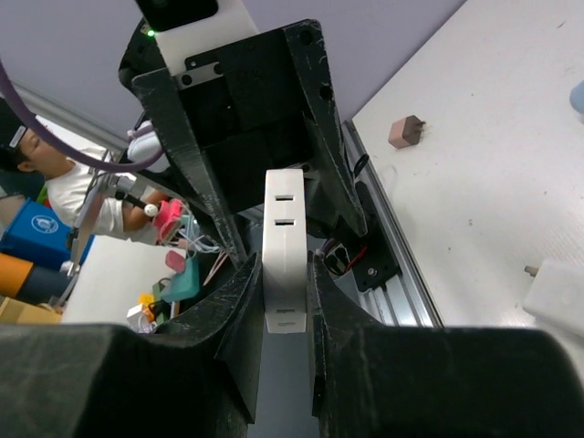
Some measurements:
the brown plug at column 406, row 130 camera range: 56.4 cm.
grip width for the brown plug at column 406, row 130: 4.7 cm.
